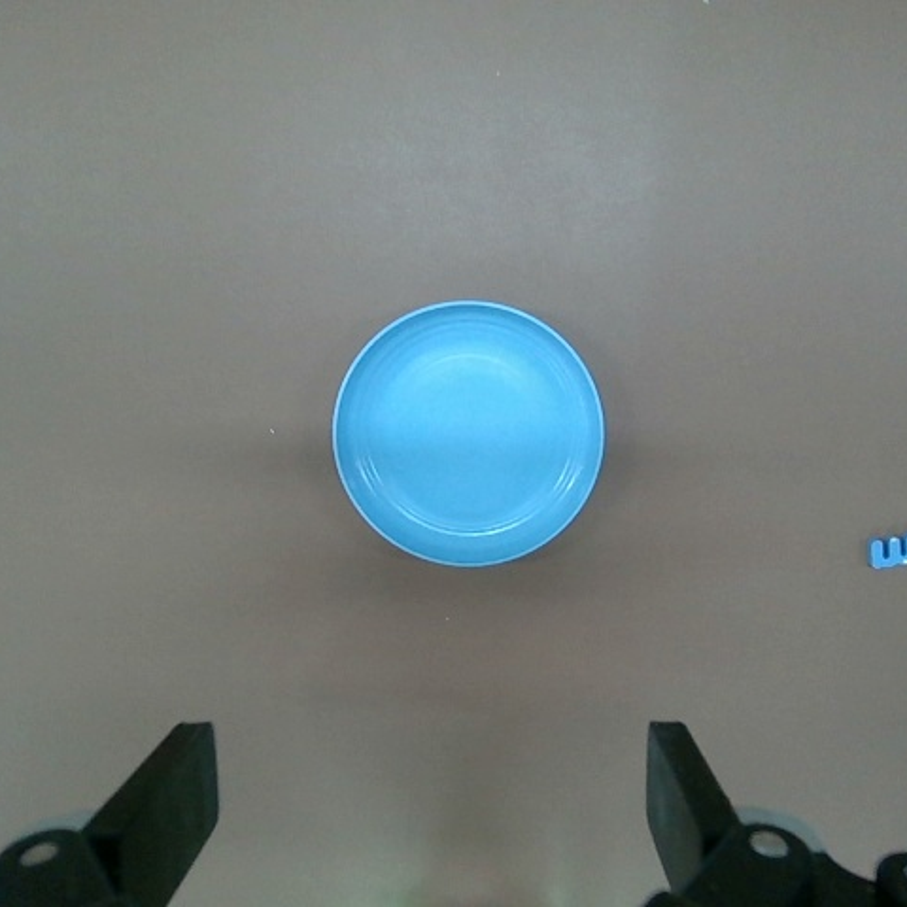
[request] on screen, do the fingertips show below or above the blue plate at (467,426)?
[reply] below
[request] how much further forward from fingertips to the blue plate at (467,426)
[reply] 0.395 m
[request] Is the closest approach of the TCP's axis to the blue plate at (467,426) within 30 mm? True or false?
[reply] false
